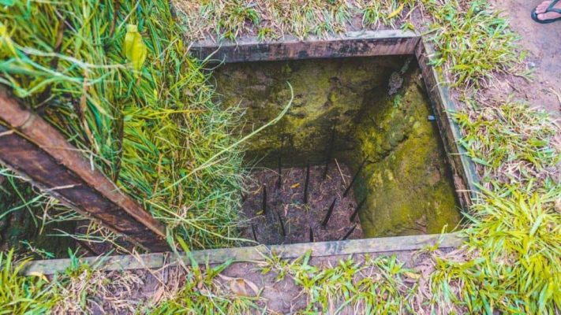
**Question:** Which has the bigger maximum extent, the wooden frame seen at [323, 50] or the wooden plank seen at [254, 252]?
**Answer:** wooden frame

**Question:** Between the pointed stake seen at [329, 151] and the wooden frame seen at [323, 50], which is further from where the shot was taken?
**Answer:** pointed stake

